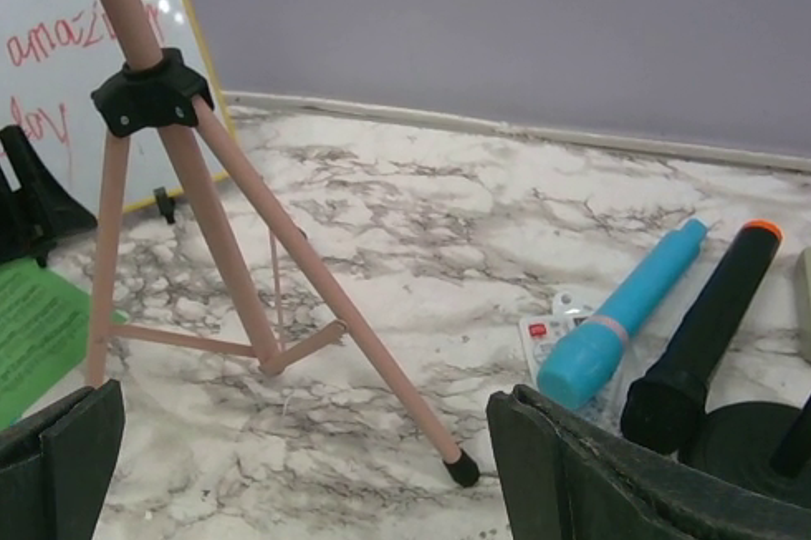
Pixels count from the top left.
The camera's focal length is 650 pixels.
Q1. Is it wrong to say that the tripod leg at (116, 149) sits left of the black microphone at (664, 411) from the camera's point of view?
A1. no

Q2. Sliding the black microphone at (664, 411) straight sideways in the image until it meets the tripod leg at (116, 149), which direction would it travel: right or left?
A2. left

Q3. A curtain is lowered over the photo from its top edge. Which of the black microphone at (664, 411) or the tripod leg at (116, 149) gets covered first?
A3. the tripod leg

